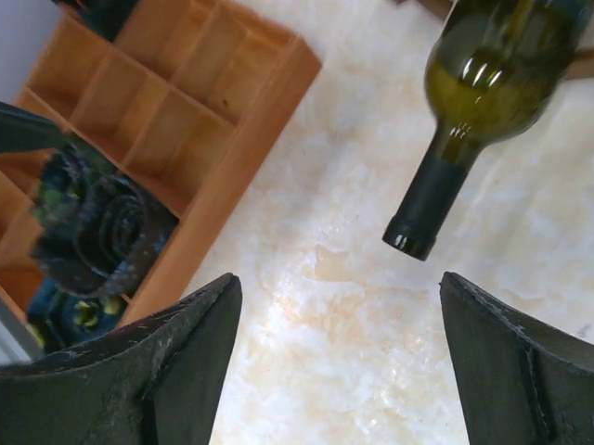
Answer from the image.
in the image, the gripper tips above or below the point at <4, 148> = below
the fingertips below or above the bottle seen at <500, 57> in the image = below
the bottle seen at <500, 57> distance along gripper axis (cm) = 12
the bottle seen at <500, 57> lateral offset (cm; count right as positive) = 8
